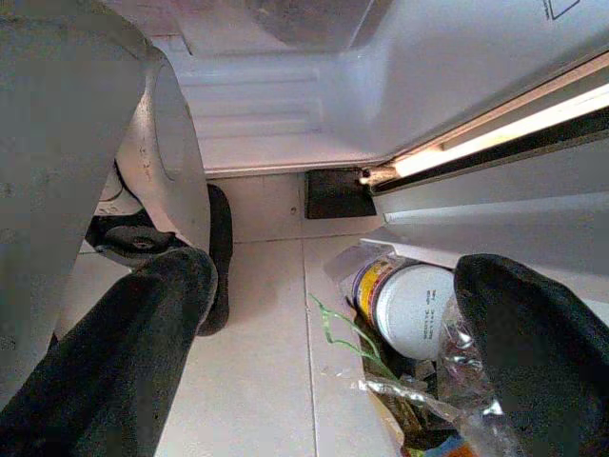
Between the surface at (508, 301) and the surface at (335, 140), the one that lies farther from the camera is the surface at (335, 140).
From the lens, the surface at (472, 300) is about 9.6 centimetres away.
Along the camera's viewing axis, the surface at (188, 288) is 8.7 centimetres out.
The surface at (153, 279) is at a depth of 7.7 centimetres.
Looking through the camera, the surface at (286, 236) is about 64.2 centimetres away.
Along the camera's viewing axis, the surface at (353, 325) is 61.7 centimetres out.
